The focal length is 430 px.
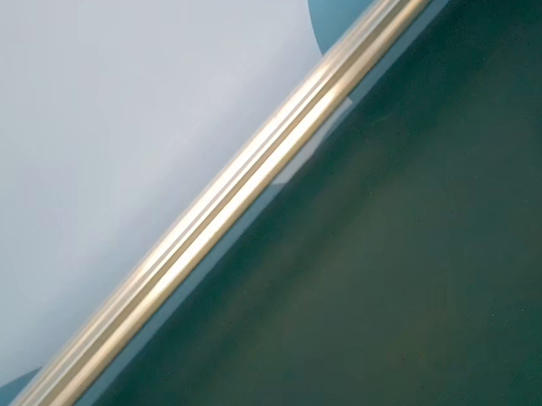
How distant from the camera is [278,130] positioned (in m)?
0.41

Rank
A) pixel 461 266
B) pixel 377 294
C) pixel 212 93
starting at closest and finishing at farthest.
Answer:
1. pixel 461 266
2. pixel 377 294
3. pixel 212 93

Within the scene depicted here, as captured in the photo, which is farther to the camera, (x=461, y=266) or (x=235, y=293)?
(x=235, y=293)

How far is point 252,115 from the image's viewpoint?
1.407 feet

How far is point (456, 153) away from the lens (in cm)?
36.2

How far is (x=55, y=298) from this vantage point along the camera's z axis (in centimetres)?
45.2

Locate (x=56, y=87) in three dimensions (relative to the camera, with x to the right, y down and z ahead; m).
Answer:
(-0.153, -0.082, 0.355)

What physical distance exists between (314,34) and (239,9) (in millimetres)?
77

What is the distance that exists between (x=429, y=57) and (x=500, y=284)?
0.24 metres

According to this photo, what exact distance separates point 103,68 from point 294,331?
25.3 cm

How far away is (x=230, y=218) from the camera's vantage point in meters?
0.43

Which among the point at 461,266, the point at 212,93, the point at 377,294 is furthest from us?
the point at 212,93

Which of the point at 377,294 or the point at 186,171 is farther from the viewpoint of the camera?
the point at 186,171

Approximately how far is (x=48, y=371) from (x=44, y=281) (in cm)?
8.0

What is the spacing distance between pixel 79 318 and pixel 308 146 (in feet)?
0.91

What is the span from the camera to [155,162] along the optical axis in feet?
1.37

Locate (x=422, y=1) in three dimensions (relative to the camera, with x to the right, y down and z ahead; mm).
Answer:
(151, -187, 395)

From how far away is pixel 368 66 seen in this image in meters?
0.41

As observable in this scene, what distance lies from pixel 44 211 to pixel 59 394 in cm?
16.6

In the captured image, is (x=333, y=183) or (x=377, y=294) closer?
(x=377, y=294)

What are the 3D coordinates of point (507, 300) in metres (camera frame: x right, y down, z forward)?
(0.171, 0.067, 0.286)

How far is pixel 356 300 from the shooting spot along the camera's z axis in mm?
363

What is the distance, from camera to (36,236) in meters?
0.41
